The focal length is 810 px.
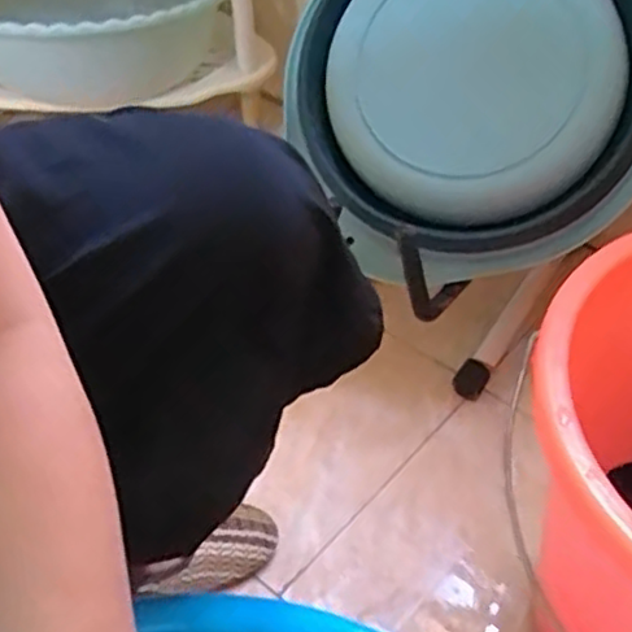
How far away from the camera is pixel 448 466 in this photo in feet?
2.490

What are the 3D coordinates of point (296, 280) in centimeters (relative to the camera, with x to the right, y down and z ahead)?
(-1.0, -1.8, 40.7)

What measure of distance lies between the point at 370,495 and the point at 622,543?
393mm

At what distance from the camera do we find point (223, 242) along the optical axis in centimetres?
39.0

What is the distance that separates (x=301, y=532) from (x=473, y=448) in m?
0.180

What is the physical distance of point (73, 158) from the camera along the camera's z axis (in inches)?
14.40

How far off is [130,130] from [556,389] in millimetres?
260

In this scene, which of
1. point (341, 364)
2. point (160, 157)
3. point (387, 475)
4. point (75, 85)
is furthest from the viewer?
point (75, 85)

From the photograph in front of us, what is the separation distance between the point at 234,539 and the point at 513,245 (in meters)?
0.360

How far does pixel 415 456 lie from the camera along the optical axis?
2.549ft

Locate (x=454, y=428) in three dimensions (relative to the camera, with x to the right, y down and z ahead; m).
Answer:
(0.137, 0.111, 0.790)

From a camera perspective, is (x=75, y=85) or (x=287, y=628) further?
(x=75, y=85)

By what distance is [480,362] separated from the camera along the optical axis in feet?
2.704

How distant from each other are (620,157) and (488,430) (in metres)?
0.286

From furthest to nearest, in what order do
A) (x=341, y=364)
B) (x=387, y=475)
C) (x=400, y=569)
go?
(x=387, y=475), (x=400, y=569), (x=341, y=364)

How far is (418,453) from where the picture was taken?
0.780 meters

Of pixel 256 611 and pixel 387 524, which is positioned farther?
pixel 387 524

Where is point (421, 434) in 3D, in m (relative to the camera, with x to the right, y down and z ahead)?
(0.104, 0.117, 0.799)

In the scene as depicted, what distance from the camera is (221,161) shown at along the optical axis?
381mm

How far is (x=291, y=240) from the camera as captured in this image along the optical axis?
15.44 inches

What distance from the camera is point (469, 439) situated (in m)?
0.776

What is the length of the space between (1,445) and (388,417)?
542 mm

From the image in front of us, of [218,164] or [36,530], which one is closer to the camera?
[36,530]
